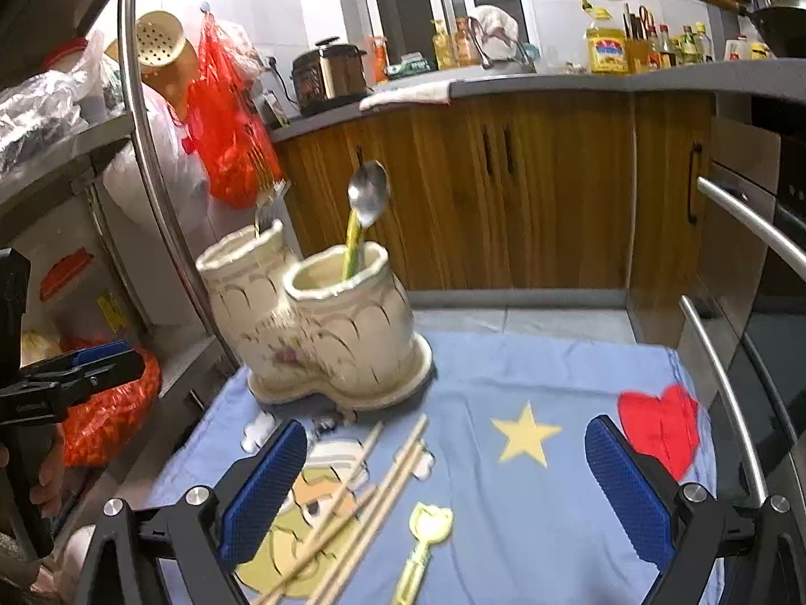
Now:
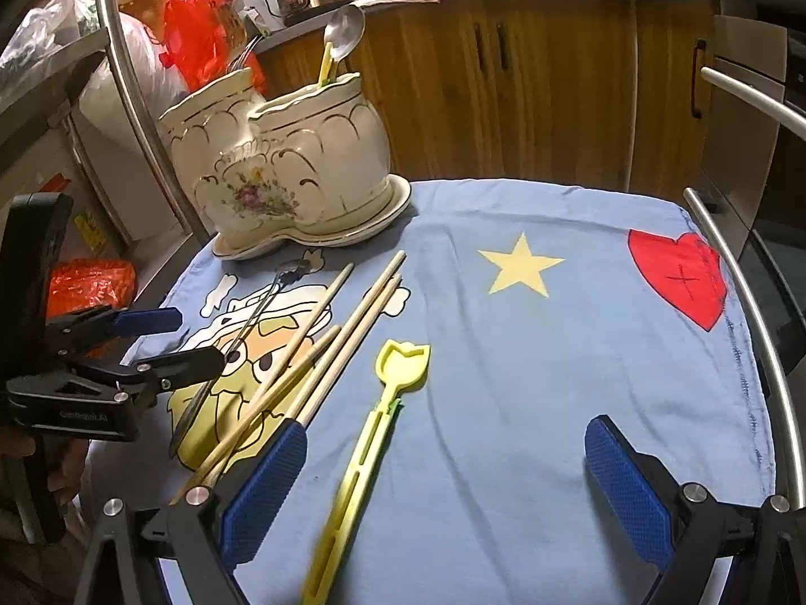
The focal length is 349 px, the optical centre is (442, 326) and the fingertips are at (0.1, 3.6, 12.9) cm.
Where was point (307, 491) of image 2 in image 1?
out of view
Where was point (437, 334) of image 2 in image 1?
[458, 500]
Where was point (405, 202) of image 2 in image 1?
[427, 368]
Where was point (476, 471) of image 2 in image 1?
out of view
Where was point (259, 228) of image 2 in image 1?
[295, 379]
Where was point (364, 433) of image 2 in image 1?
[403, 576]
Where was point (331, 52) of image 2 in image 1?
[358, 218]
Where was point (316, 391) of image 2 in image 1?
[361, 540]
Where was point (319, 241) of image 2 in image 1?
[352, 403]
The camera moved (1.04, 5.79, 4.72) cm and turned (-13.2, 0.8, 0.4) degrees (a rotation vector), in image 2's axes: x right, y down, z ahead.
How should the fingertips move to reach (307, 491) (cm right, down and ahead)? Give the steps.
Same point in image 1: out of view, so can't triangulate
Estimated depth ≈ 13.1 cm
Right of the camera ≈ -5.9 cm
Down from the camera ≈ 7.2 cm
From the fingertips = (right, down, depth) - fingertips = (-5.9, 7.2, 13.1) - (0.1, 3.6, 12.9) = (-6.0, 3.6, 0.2) cm
Between the fingers? no
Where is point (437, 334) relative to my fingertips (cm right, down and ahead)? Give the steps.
Same point in image 1: (458, 500)
Lens distortion: too large to triangulate
Estimated depth ≈ 17.9 cm
Right of the camera = (x - centre x) · depth / focal length = (437 - 442) · 17.9 / 349 = -0.3 cm
Down from the camera = (y - centre y) · depth / focal length = (334 - 326) · 17.9 / 349 = 0.4 cm
From the fingertips = (right, down, depth) - fingertips = (-0.3, 0.4, 17.9) - (0.1, 3.6, 12.9) = (-0.4, -3.2, 5.0) cm
Between the fingers? no
